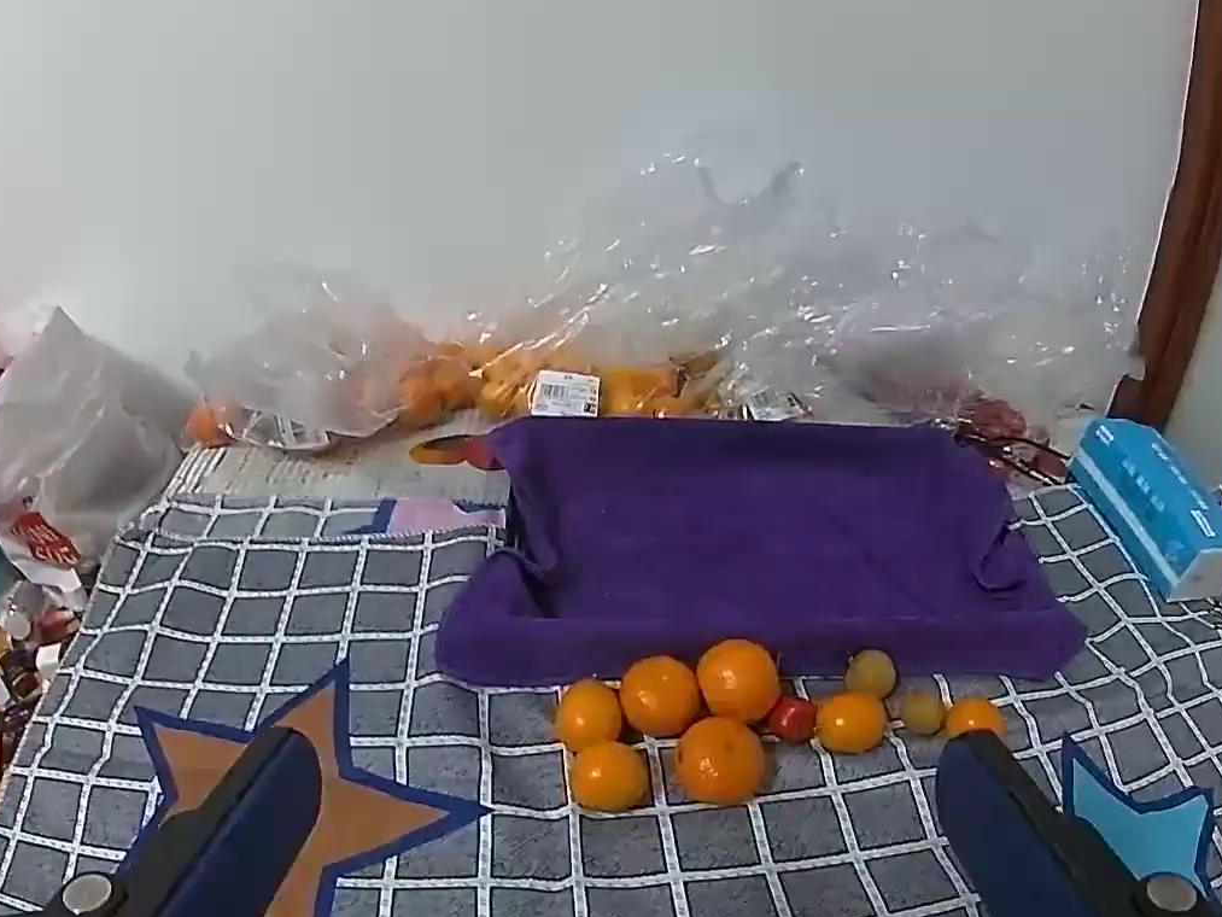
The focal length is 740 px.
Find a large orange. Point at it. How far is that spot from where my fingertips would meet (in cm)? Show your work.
Where the fingertips would meet: pixel (627, 717), depth ≈ 13.1 cm
Large orange: pixel (737, 673), depth ≈ 35.0 cm
Forward = object depth - fingertip depth = 35.0 - 13.1 = 21.9 cm
Right of the fingertips ≈ 5.3 cm
Down from the fingertips ≈ 3.7 cm
Total distance = sqrt(forward^2 + right^2 + down^2) = sqrt(21.9^2 + 5.3^2 + 3.7^2) = 22.8 cm
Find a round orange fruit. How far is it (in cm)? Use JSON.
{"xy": [717, 760], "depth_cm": 31.9}
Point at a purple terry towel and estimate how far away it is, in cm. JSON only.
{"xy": [656, 537], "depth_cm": 47.6}
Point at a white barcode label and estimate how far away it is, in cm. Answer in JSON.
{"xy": [556, 390], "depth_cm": 57.0}
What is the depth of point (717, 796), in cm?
31.8
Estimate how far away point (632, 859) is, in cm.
30.2
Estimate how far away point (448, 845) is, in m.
0.301
